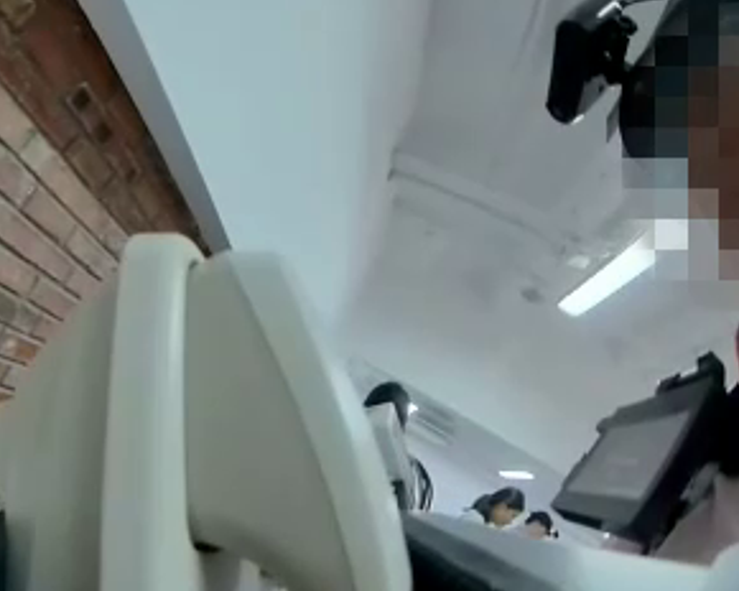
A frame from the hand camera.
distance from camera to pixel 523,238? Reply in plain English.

2.34 m, roughly.

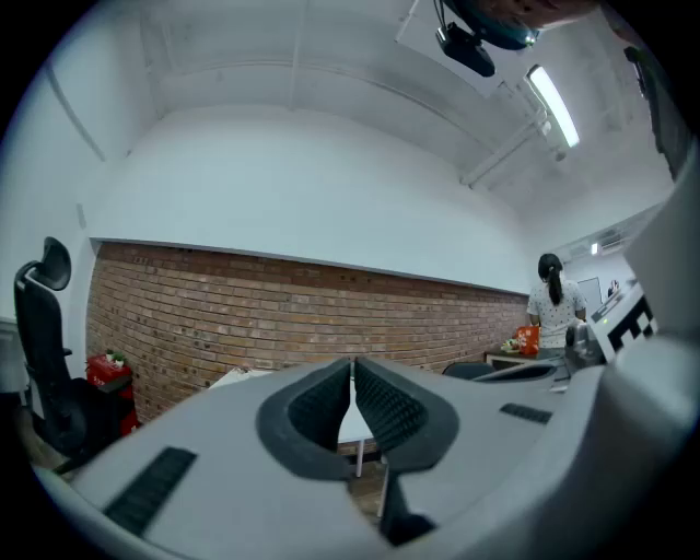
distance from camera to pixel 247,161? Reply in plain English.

0.92 m, roughly.

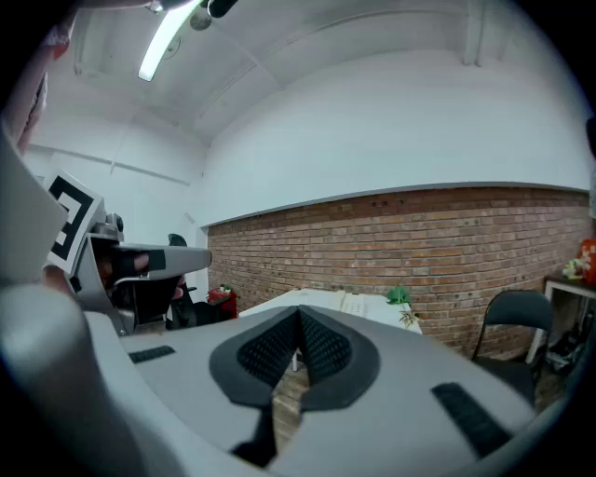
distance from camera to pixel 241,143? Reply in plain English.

1.51 m, roughly.

